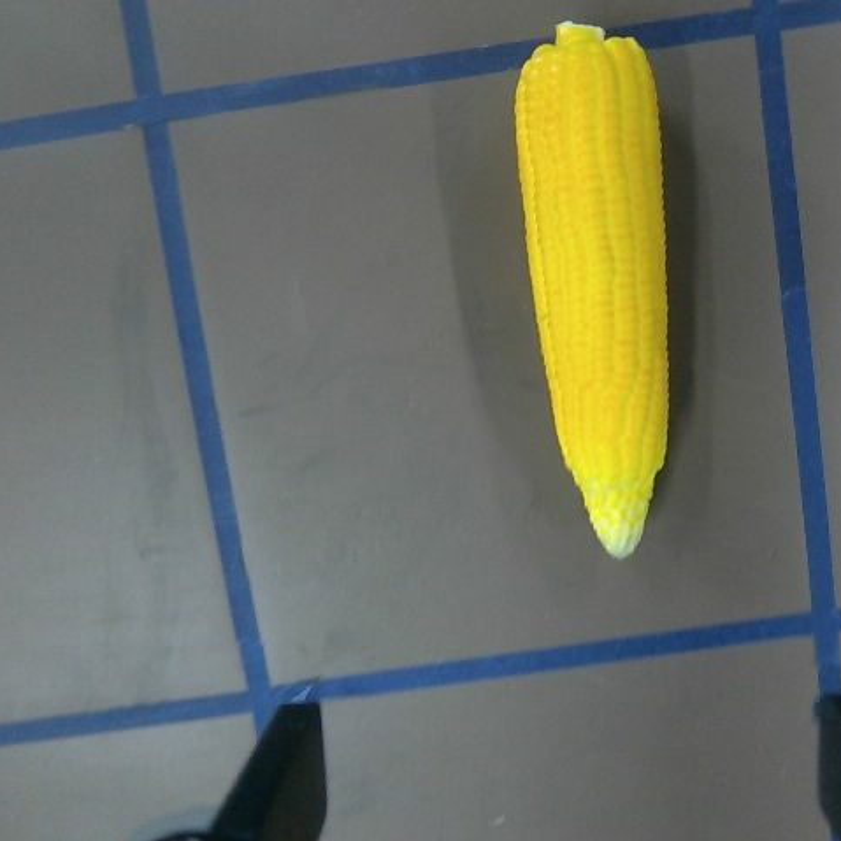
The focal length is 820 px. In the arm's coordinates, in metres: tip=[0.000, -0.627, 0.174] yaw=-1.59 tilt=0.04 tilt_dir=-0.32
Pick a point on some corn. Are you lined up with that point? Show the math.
Corn: at (585, 104)
Where the gripper would land: (534, 538)
Gap right in the picture ≈ 0.018 m
Gap up in the picture ≈ 0.152 m
Picture right, in the arm's axes = (cos(yaw), sin(yaw)) = (cos(-1.59), sin(-1.59)) = (-0.019, -1.000)
Picture up, in the arm's axes = (-sin(yaw), cos(yaw)) = (1.000, -0.019)
Move = gap right × picture right + gap up × picture up = 0.018 × (-0.019, -1.000) + 0.152 × (1.000, -0.019) = (0.152, -0.021) m
New position = tip + move = (0.000, -0.627) + (0.152, -0.021) = (0.152, -0.648) m
Length of the move = √(0.152² + (-0.021)²) = 0.153 m
Lined up (within 0.02 m)? 0.153 ≥ 0.02, so no
